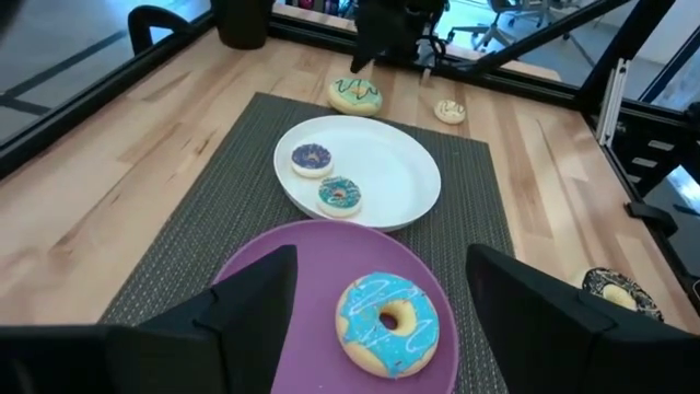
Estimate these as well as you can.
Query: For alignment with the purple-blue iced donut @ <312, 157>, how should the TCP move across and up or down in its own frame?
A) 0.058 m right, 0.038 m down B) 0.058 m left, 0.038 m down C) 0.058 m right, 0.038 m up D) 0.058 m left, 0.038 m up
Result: B
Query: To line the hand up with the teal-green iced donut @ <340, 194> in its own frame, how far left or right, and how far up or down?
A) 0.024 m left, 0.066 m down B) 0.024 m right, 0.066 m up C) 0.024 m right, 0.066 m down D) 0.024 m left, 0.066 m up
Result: A
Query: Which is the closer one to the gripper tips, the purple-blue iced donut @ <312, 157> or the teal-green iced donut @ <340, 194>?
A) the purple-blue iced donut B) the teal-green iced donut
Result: B
